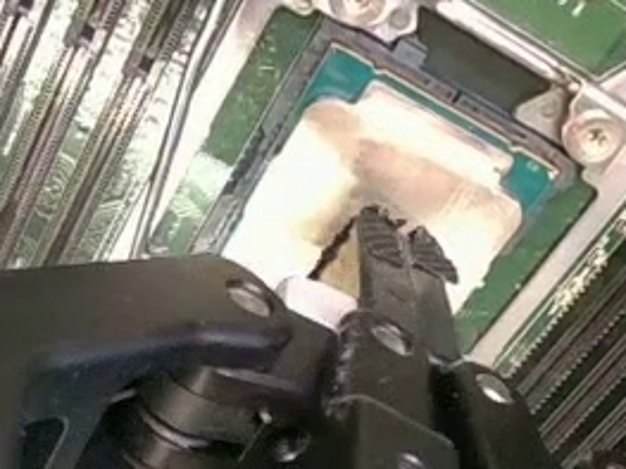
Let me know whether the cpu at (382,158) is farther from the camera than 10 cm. Yes
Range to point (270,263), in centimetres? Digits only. 17.0
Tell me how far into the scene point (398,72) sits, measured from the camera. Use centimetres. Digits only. 15.6
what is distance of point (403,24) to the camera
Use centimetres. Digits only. 15.4
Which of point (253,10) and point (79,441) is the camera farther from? point (253,10)
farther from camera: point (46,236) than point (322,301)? Yes
